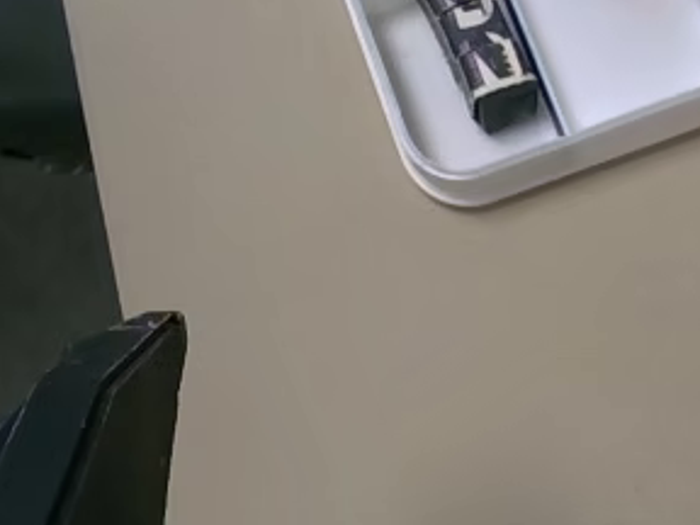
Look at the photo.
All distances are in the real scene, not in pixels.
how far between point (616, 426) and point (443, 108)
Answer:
0.090m
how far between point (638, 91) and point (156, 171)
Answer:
0.126m
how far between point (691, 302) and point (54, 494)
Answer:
0.170m
